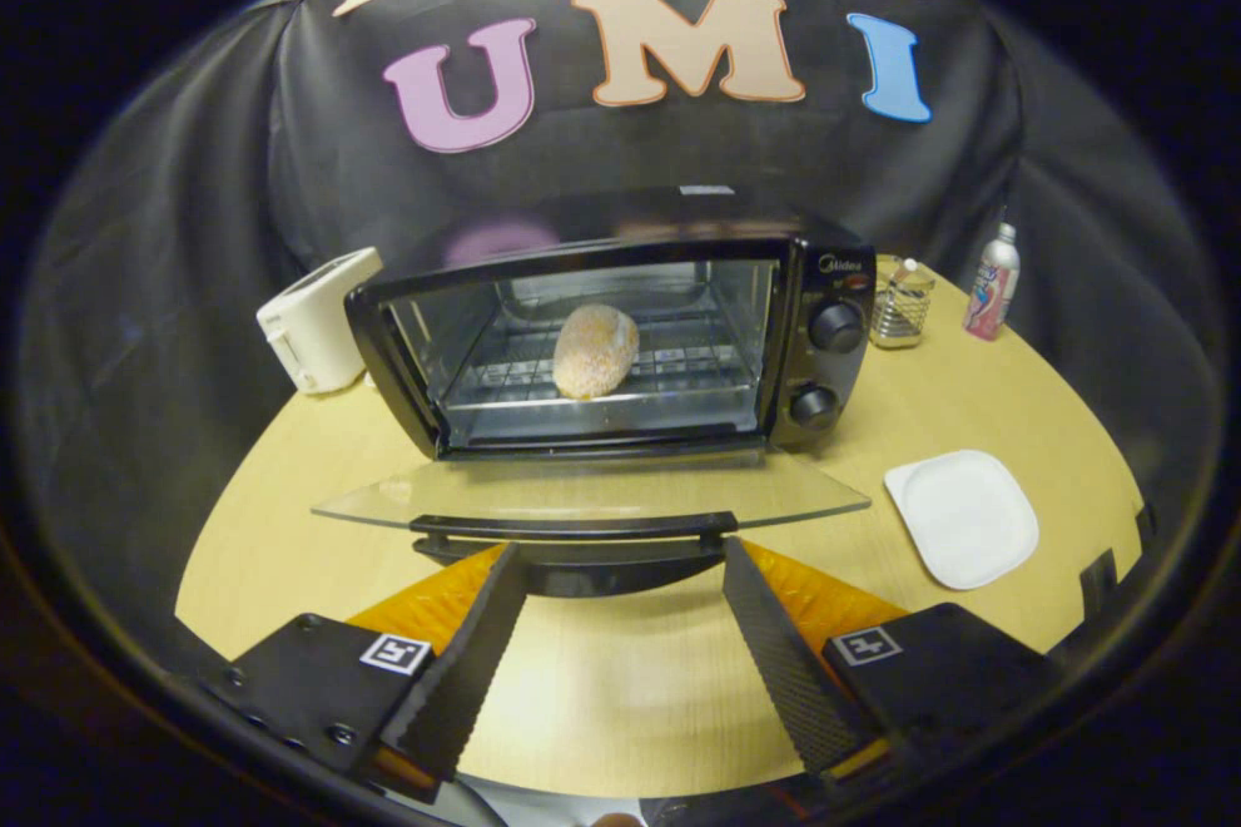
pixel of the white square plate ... 961,516
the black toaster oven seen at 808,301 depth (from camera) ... 22.8 cm
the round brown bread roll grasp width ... 6.0 cm
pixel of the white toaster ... 317,320
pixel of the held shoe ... held shoe not found
